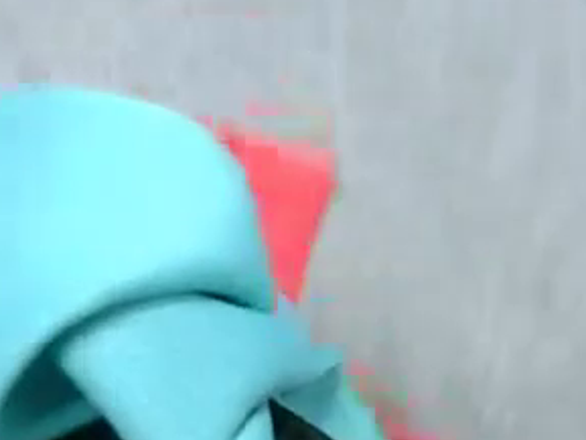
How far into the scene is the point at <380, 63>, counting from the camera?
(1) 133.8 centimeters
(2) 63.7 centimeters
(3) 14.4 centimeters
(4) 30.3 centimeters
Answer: 4
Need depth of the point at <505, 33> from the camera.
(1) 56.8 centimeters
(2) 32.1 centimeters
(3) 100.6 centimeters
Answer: 2
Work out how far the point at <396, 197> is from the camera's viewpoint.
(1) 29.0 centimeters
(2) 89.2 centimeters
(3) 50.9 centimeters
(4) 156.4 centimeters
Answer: 1
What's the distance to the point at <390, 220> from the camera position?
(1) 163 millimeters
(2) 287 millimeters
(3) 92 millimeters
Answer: 2
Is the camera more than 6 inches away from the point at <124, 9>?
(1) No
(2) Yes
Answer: 2
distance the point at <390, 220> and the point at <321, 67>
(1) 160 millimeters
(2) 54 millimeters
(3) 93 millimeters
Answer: 2
